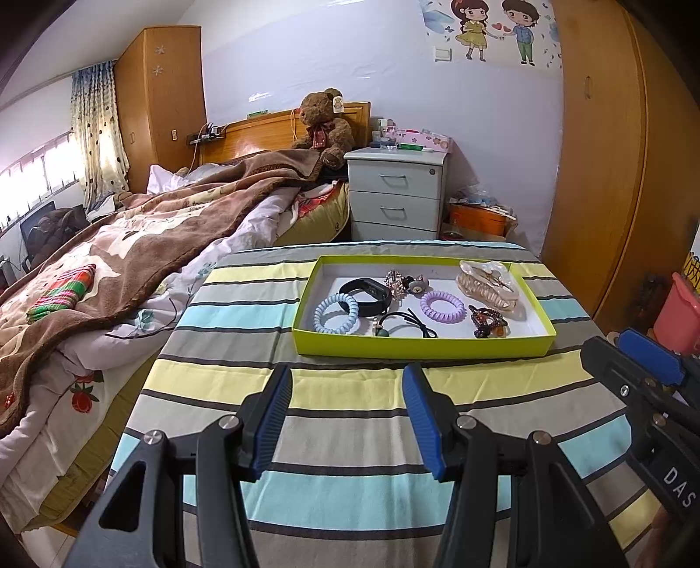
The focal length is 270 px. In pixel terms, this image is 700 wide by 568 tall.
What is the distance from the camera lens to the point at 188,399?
22.2 centimetres

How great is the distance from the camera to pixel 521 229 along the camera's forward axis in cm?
125.6

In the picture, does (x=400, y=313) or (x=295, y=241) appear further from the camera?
(x=295, y=241)

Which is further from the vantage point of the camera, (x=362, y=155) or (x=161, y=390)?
(x=362, y=155)

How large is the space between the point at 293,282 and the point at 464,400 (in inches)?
10.49

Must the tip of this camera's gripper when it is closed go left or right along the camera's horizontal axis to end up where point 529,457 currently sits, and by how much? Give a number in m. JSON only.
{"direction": "right", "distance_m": 0.055}

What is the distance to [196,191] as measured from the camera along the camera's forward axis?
44.13 inches

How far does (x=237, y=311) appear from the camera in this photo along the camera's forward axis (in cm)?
33.0

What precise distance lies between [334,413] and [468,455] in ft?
0.548

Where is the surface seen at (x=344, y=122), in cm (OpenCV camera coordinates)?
(-0.9, -85.6, 108.3)

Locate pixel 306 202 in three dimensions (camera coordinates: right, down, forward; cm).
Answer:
(-15.6, -38.4, 100.0)

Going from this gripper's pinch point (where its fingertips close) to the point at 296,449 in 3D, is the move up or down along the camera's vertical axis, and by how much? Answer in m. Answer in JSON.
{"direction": "down", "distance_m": 0.083}

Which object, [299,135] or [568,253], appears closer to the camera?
[568,253]

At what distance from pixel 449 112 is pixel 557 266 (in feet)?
3.116

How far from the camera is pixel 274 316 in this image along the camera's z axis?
0.317m

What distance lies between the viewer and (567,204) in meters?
0.849

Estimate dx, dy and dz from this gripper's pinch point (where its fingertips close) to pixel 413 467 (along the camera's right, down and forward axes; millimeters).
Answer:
(51, 91, 40)

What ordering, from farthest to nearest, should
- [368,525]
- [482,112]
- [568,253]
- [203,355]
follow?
[482,112] > [568,253] > [203,355] > [368,525]

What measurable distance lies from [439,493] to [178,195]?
1550 millimetres

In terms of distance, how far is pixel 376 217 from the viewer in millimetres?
1119

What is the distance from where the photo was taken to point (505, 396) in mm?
210

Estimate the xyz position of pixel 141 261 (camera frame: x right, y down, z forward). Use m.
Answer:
(-0.539, -0.104, 0.557)

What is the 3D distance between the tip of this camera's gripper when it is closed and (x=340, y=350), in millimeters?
125

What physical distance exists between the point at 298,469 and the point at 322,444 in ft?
0.093

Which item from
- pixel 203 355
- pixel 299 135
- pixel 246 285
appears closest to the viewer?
pixel 203 355

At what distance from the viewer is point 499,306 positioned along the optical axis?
291mm

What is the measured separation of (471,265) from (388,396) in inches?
8.18
